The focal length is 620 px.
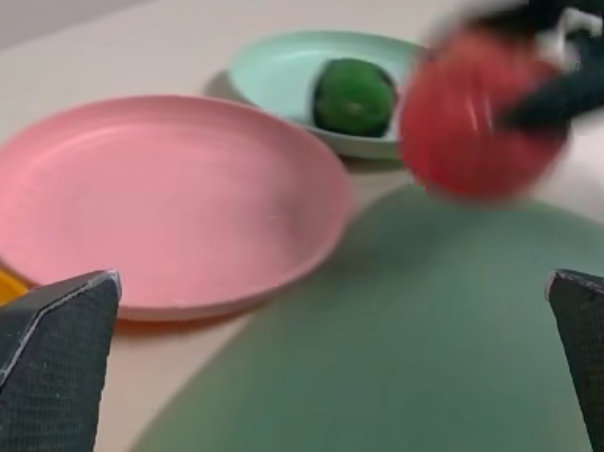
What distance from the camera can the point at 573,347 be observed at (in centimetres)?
9.6

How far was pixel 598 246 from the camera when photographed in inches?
13.67

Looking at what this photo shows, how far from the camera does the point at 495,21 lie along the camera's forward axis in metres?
0.289

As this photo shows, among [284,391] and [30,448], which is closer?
[30,448]

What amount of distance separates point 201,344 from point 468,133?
0.460 ft

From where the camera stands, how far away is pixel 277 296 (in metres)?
0.291

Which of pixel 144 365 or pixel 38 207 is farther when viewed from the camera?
pixel 38 207

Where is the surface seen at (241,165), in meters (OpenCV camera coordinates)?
(-0.037, -0.037, 0.379)

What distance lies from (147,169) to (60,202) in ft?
0.185

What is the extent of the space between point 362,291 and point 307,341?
0.044 meters

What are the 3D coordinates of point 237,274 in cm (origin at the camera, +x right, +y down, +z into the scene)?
(-3.2, 2.4, 29.9)

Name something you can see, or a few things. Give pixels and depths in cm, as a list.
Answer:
- mint green plate (287,80): 48.2 cm
- dark green fruit (354,96): 37.6 cm

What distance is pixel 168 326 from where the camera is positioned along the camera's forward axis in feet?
0.890

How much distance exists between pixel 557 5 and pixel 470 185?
0.103 m

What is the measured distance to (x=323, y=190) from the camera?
13.85 inches

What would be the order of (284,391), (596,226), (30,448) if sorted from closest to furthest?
(30,448), (284,391), (596,226)

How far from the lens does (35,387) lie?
0.069m

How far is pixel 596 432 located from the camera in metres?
0.088
